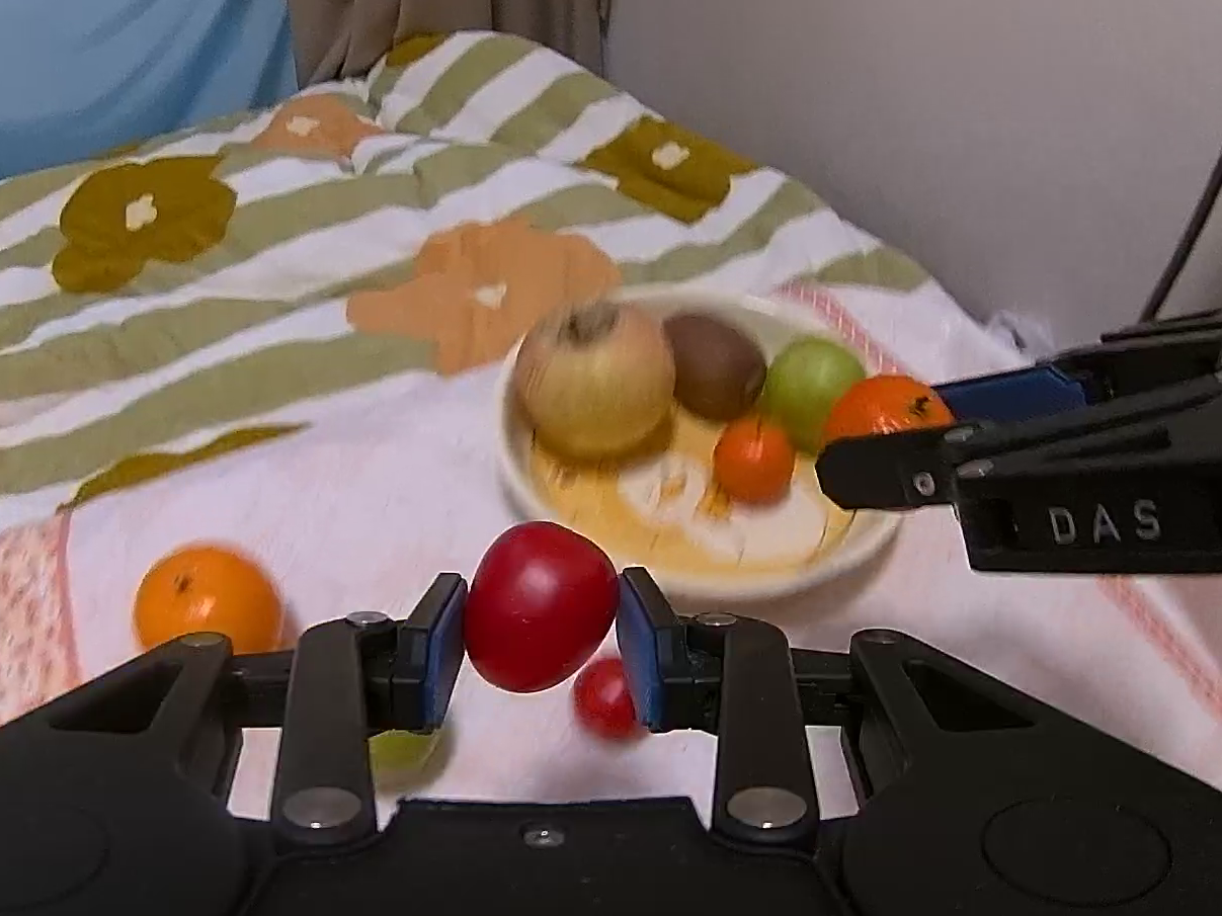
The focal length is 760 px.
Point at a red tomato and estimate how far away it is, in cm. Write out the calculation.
Pixel: (544, 595)
Opposite edges: (499, 687), (576, 533)
Size in the image = sqrt((576 - 499)**2 + (687 - 533)**2) = 172 px
Physical size ~ 3.3 cm
Depth = focal length * physical size / size in the image = 760 * 3.3 / 172 = 14.6 cm
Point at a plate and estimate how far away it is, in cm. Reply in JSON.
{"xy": [650, 513], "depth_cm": 32.9}
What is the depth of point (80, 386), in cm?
65.5
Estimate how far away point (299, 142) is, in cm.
99.7
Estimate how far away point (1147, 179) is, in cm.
63.4
